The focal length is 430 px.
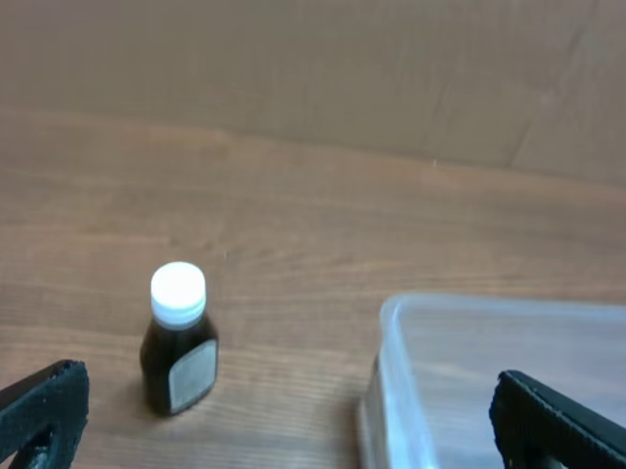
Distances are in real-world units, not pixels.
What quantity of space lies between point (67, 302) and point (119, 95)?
34.9cm

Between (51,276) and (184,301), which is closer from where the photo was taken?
(184,301)

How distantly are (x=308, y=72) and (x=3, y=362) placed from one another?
0.467 metres

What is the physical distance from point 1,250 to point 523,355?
0.445m

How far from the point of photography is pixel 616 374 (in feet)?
1.110

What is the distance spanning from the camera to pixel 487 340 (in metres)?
0.308

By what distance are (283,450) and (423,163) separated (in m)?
0.479

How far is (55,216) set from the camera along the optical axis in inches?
16.12

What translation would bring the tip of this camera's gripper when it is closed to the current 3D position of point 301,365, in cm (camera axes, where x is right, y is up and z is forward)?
(-0.3, -6.9, 23.7)

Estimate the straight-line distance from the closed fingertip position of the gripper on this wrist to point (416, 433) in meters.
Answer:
0.147

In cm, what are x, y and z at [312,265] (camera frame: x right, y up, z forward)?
(-0.1, -3.1, 42.4)

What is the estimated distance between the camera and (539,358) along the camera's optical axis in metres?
0.324

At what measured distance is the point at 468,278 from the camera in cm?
45.4

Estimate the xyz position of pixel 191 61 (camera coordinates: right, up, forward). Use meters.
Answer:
(-0.161, 0.227, 0.548)

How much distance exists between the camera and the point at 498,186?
625mm

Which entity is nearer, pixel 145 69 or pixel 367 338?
pixel 367 338

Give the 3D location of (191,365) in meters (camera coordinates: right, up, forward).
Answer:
(-0.075, -0.080, 0.255)

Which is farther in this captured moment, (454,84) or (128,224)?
(454,84)

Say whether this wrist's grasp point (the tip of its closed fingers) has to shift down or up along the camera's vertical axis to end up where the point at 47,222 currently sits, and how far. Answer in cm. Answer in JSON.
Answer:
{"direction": "up", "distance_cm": 4.6}

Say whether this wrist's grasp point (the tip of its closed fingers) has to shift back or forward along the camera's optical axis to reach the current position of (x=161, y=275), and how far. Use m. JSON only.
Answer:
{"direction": "forward", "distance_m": 0.136}

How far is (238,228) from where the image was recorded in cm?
44.7

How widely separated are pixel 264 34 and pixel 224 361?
1.343ft

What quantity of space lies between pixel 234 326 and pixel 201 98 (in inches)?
14.27

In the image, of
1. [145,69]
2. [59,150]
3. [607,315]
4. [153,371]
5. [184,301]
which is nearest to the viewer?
[184,301]

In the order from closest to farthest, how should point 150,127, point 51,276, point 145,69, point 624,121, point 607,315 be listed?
point 607,315, point 51,276, point 145,69, point 150,127, point 624,121

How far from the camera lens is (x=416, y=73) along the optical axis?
0.574 metres

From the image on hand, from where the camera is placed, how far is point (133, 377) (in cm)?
29.7
